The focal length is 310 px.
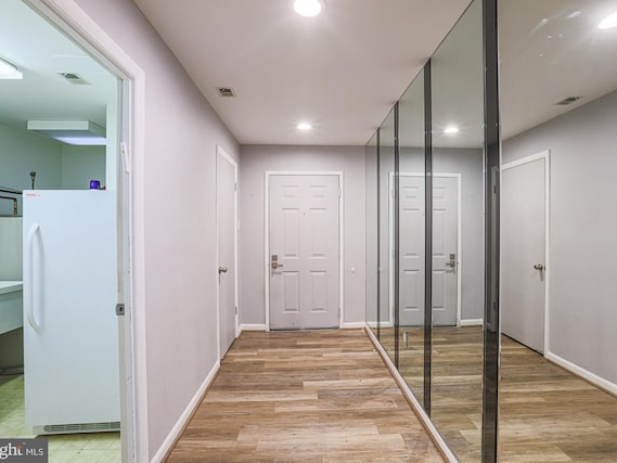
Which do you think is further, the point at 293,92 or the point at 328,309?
the point at 328,309

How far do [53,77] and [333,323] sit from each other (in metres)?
3.71

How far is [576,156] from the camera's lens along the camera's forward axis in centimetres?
90

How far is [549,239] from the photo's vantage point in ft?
3.28

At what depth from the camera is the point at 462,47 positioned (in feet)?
5.14

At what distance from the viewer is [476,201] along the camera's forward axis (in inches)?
57.3

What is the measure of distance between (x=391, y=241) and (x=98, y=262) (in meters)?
2.33

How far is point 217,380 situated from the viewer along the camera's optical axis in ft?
9.30

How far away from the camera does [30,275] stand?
76.1 inches

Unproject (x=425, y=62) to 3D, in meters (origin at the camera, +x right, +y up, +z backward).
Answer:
(0.78, 1.12, -2.02)

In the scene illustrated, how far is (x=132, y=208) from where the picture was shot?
5.17 feet

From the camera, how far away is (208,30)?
5.73ft

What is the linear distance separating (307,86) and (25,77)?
1965 mm

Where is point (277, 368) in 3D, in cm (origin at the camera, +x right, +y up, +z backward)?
(-30, -134, -305)

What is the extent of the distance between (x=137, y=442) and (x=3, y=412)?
1542 millimetres

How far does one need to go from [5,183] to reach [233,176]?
217 centimetres

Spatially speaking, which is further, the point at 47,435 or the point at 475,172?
the point at 47,435

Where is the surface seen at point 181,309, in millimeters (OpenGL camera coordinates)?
(-854, -527, -2124)

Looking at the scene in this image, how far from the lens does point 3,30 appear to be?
1.68 meters

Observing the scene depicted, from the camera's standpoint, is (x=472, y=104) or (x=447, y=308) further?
(x=447, y=308)

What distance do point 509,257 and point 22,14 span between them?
2.50 metres

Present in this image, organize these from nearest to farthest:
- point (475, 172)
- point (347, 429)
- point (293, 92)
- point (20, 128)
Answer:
point (475, 172)
point (347, 429)
point (293, 92)
point (20, 128)

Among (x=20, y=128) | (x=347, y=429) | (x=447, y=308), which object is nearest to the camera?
(x=447, y=308)
